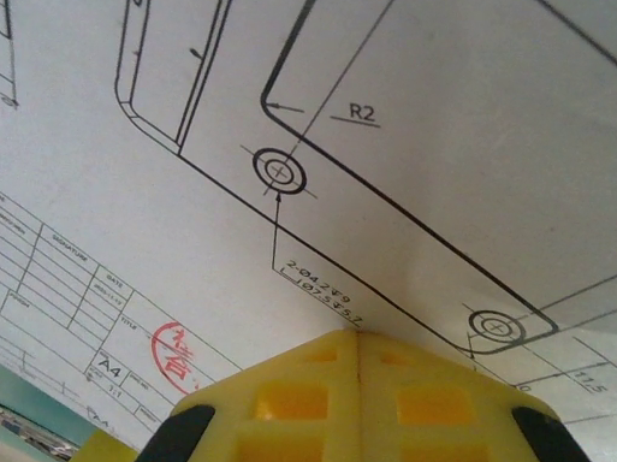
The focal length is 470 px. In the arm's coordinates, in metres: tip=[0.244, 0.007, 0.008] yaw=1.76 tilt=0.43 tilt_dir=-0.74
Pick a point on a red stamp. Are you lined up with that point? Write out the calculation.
Red stamp: pixel (177, 356)
Spot straight below the gripper: (362, 353)
Error right in the image ≈ -0.048 m
Error up in the image ≈ -0.023 m
Image right, in the arm's axes = (cos(yaw), sin(yaw)) = (cos(1.76), sin(1.76)) = (-0.188, 0.982)
Image up, in the arm's axes = (-sin(yaw), cos(yaw)) = (-0.982, -0.188)
Move = error right * image right + error up * image up = -0.048 * (-0.188, 0.982) + (-0.023) * (-0.982, -0.188) = (0.032, -0.043) m
Goal = tip + move = (0.244, 0.007) + (0.032, -0.043) = (0.276, -0.036) m
Length of the move = sqrt(0.032^2 + (-0.043)^2) = 0.054 m
Lined up (within 0.02 m)? 0.054 >= 0.02, so no
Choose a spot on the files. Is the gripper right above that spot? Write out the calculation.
Files: pixel (478, 65)
Spot straight below the gripper: (362, 353)
Error right in the image ≈ 0.011 m
Error up in the image ≈ 0.062 m
Image right, in the arm's axes = (cos(yaw), sin(yaw)) = (cos(1.76), sin(1.76)) = (-0.188, 0.982)
Image up, in the arm's axes = (-sin(yaw), cos(yaw)) = (-0.982, -0.188)
Move = error right * image right + error up * image up = 0.011 * (-0.188, 0.982) + 0.062 * (-0.982, -0.188) = (-0.063, -0.001) m
Goal = tip + move = (0.244, 0.007) + (-0.063, -0.001) = (0.181, 0.006) m
Length of the move = sqrt((-0.063)^2 + (-0.001)^2) = 0.063 m
Lined up (within 0.02 m)? 0.063 >= 0.02, so no
